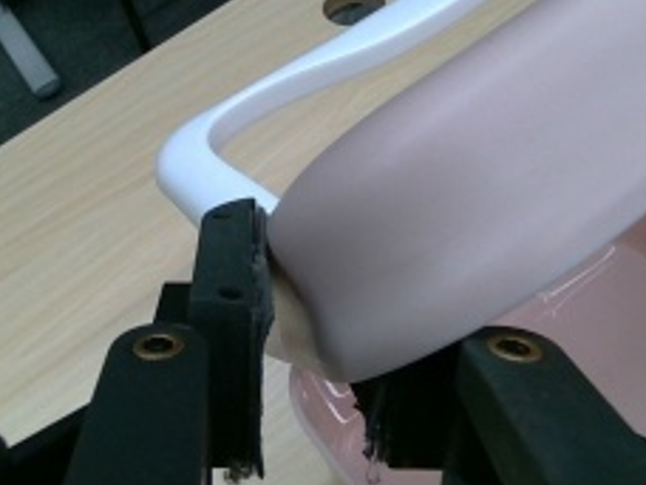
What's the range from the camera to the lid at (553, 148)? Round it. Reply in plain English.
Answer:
Roughly 3 inches.
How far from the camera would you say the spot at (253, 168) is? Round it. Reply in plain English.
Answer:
I'd say 16 inches.
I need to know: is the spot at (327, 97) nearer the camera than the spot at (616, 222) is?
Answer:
No
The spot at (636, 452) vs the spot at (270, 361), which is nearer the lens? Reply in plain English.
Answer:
The spot at (636, 452) is closest.
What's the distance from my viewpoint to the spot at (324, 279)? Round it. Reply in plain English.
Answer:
Close to 3 inches.
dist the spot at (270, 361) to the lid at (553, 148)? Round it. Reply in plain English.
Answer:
Somewhere around 11 inches.
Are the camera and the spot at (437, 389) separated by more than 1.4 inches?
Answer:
Yes
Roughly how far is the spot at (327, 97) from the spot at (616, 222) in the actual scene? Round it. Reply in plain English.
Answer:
It comes to 15 inches.
